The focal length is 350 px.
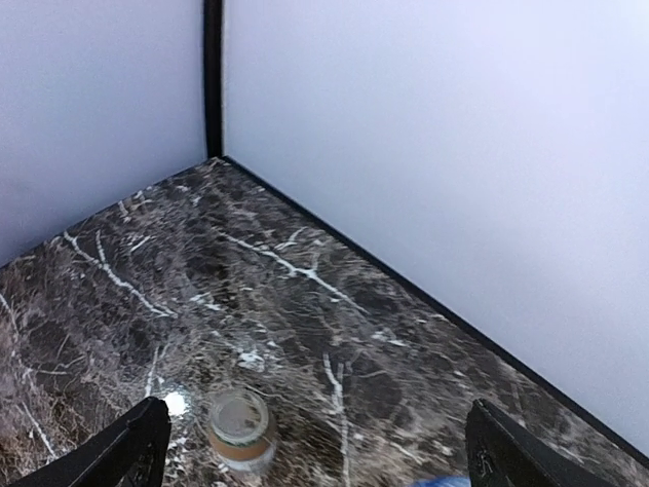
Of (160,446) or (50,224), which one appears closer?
(160,446)

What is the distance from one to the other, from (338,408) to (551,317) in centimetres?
30.9

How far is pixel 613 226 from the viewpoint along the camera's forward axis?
0.304 m

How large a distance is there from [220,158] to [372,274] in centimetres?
44.6

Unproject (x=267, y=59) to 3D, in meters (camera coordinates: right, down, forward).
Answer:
(-0.095, -0.311, 0.534)

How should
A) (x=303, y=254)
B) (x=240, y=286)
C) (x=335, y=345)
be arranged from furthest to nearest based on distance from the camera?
(x=303, y=254), (x=240, y=286), (x=335, y=345)

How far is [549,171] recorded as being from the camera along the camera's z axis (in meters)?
0.334

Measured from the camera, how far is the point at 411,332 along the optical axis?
18.42 inches

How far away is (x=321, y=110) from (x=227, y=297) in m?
0.310

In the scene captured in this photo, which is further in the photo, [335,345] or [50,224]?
[50,224]

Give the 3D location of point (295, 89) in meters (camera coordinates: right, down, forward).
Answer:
(-0.046, -0.247, 0.528)

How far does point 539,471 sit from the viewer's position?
0.055m

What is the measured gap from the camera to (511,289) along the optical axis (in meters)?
0.434

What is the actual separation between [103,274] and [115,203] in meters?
0.172

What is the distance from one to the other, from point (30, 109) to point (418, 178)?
0.598 m

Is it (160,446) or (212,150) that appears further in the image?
(212,150)

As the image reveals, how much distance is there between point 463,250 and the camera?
18.26 inches

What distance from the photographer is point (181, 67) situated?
571 millimetres

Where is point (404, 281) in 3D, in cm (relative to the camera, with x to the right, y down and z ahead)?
(12.9, 6.1, 55.9)

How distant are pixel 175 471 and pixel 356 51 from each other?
1.807 feet

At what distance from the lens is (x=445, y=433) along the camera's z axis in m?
0.366

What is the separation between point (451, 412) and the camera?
38.7 centimetres

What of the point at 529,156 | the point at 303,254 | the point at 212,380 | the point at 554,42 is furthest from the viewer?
the point at 303,254
